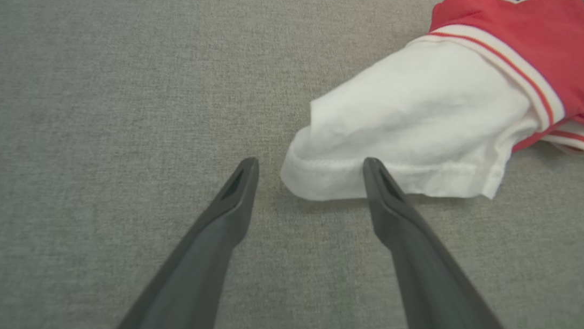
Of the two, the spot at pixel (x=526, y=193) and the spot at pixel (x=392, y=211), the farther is the spot at pixel (x=526, y=193).
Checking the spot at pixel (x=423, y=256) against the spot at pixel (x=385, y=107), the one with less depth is the spot at pixel (x=423, y=256).
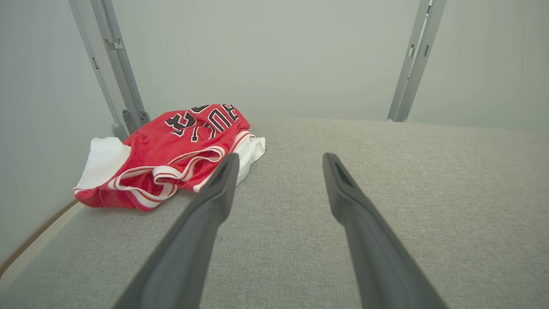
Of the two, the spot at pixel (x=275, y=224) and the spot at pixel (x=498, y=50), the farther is the spot at pixel (x=498, y=50).
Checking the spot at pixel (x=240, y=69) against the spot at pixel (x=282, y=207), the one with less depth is the spot at pixel (x=282, y=207).
